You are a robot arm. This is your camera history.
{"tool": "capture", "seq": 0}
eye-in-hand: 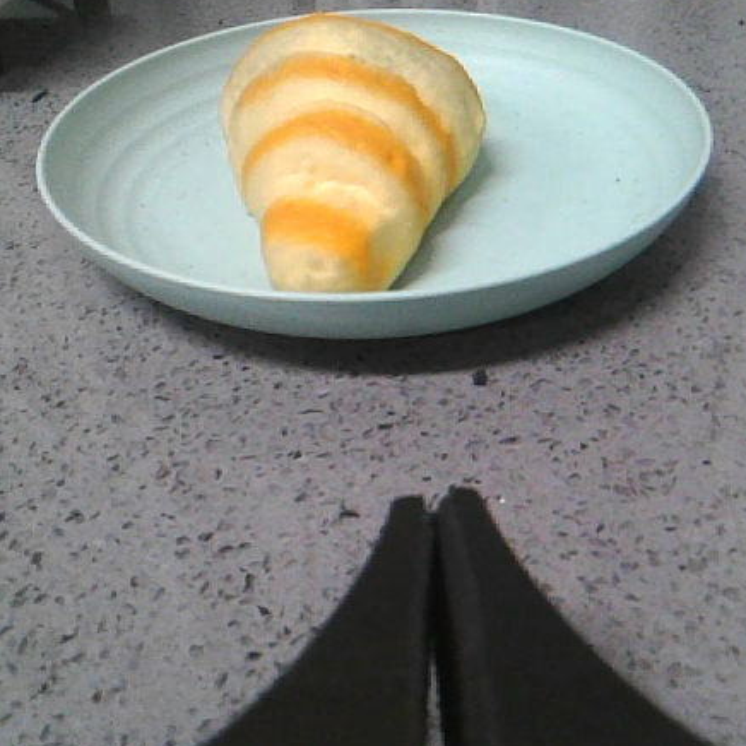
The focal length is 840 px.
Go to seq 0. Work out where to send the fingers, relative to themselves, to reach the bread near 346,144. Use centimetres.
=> left 2.5 centimeters, up 3.8 centimeters, forward 12.9 centimeters
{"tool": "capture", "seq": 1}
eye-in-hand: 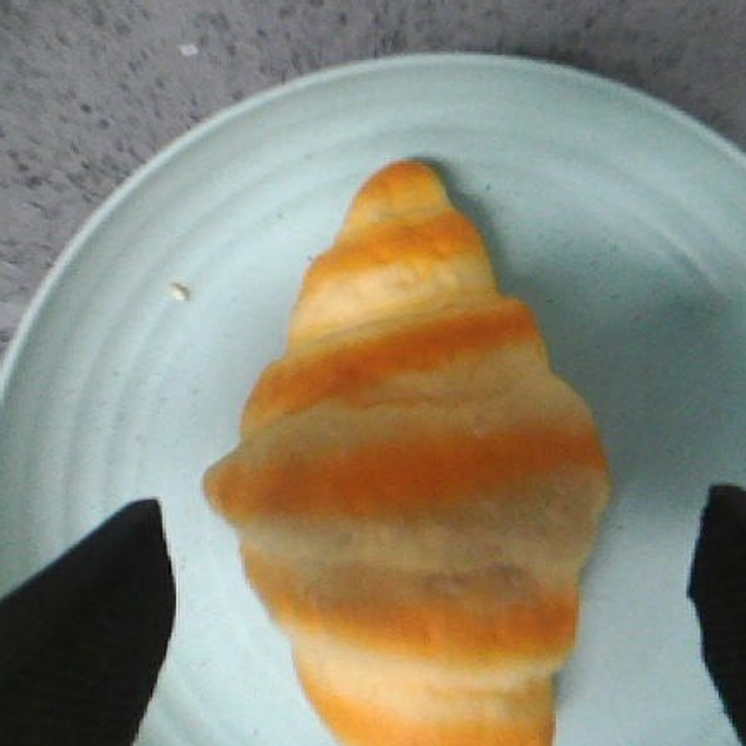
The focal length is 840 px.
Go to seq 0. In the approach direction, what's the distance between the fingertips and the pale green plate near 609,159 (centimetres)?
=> 18.5 centimeters
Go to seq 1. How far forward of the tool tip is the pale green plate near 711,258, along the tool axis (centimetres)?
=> 10.0 centimeters
